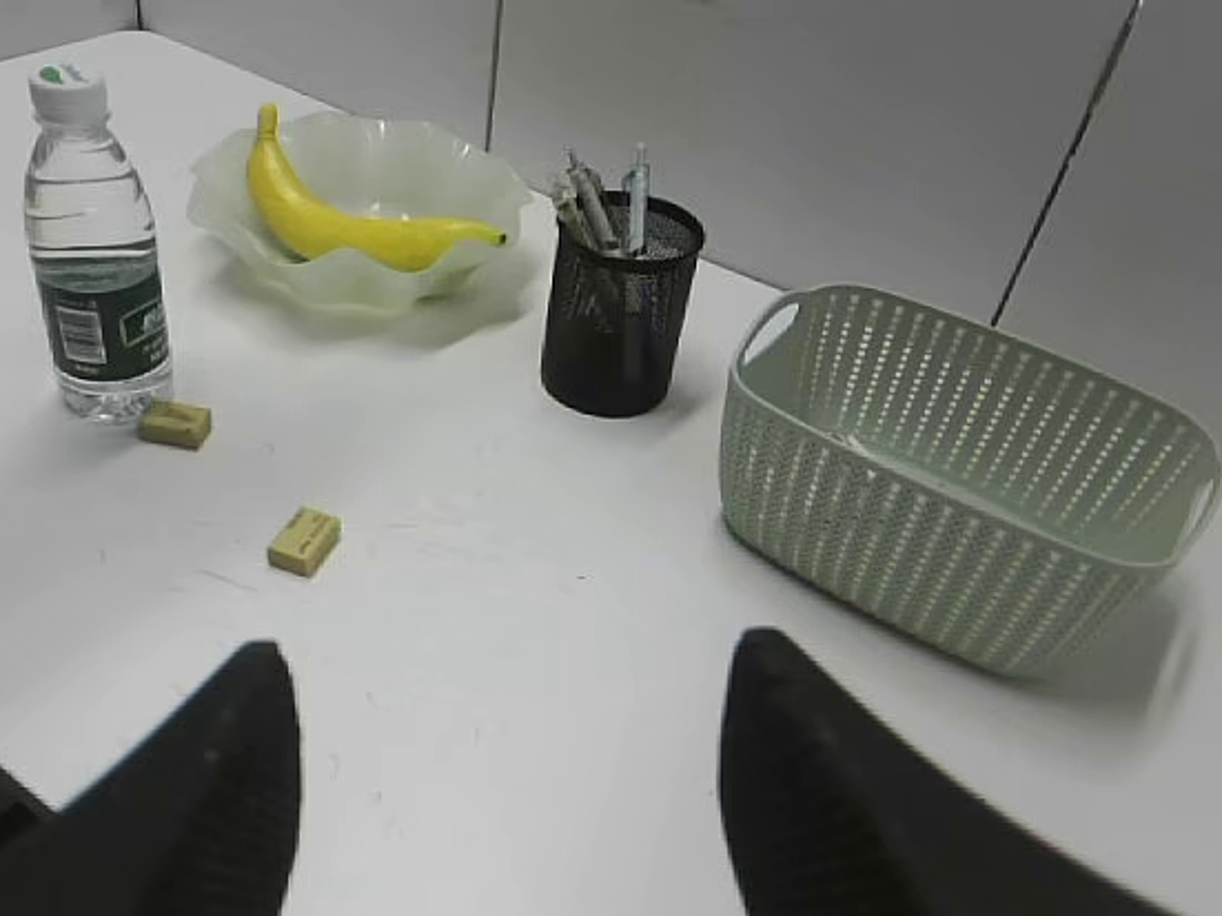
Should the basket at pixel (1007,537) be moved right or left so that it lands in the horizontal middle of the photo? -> left
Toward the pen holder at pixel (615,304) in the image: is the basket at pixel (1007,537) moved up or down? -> up
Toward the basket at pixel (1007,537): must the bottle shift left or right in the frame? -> right
